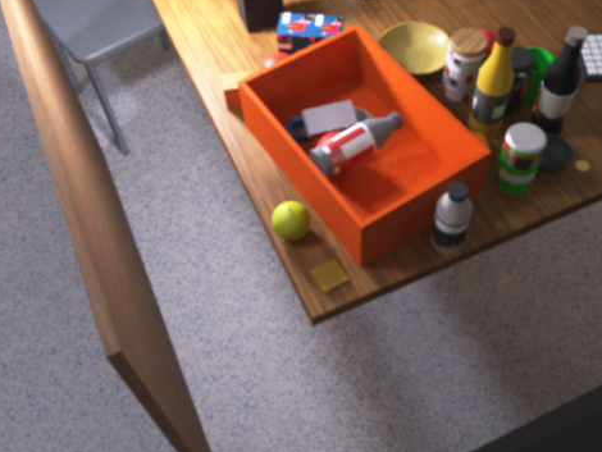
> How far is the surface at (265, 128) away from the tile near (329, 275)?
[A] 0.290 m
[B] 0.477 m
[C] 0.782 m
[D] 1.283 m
[A]
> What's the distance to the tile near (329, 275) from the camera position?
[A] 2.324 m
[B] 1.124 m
[B]
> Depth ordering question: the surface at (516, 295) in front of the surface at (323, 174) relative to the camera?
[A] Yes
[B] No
[B]
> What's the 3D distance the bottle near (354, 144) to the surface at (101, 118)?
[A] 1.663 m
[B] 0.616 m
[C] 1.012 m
[A]
